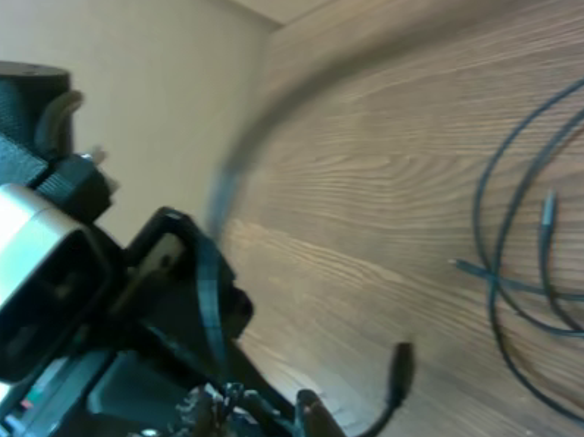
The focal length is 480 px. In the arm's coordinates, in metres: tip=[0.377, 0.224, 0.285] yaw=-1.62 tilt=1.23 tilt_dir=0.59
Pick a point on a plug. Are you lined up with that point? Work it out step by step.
Plug: pixel (399, 370)
Spot straight below the gripper: right of the image
Error right in the image: about -0.254 m
Error up in the image: about 0.069 m
Image right, in the arm's axes = (cos(yaw), sin(yaw)) = (cos(-1.62), sin(-1.62)) = (-0.049, -0.999)
Image up, in the arm's axes = (-sin(yaw), cos(yaw)) = (0.999, -0.049)
Move = error right * image right + error up * image up = -0.254 * (-0.049, -0.999) + 0.069 * (0.999, -0.049) = (0.081, 0.250) m
Target = tip + move = (0.377, 0.224) + (0.081, 0.250) = (0.458, 0.474) m
Distance to move = sqrt(0.081^2 + 0.250^2) = 0.263 m
Lined up (within 0.02 m)? 0.263 >= 0.02, so no
